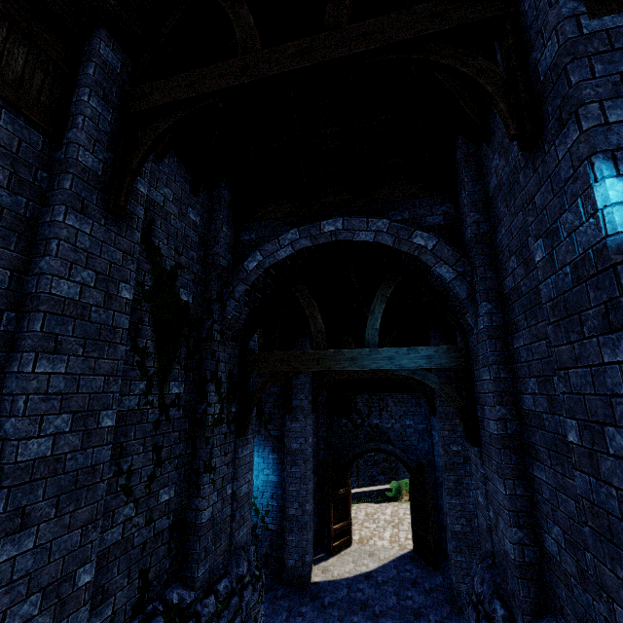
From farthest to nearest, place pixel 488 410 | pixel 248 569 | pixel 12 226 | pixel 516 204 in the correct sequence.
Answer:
pixel 248 569, pixel 488 410, pixel 516 204, pixel 12 226

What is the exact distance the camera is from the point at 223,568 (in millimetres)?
5430

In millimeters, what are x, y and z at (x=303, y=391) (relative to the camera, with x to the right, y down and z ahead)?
(-304, 2949, 11438)

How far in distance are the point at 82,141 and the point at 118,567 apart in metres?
5.00

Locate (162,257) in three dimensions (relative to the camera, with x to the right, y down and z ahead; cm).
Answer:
(-235, -85, 490)

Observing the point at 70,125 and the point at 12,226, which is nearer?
the point at 12,226

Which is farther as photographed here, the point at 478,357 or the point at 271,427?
the point at 271,427

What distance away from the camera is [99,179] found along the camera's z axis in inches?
141

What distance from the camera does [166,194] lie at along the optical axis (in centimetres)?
511

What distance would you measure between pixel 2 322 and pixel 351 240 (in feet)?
15.5

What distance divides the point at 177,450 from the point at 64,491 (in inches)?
80.7

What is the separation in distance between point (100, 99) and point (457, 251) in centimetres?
529

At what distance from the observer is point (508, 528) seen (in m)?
4.01

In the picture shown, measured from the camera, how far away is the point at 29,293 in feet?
9.76

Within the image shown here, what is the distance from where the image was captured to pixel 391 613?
886cm

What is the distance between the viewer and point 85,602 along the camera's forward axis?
311 centimetres

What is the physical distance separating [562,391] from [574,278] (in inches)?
36.5

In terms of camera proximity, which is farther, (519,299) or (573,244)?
(519,299)

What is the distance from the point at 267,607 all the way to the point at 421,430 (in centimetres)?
804

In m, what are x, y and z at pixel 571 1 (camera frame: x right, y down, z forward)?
(1.87, -2.23, 2.24)

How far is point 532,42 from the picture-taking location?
2.60 m

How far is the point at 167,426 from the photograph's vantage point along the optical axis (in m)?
4.79

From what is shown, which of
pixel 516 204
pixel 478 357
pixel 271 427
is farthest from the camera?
pixel 271 427
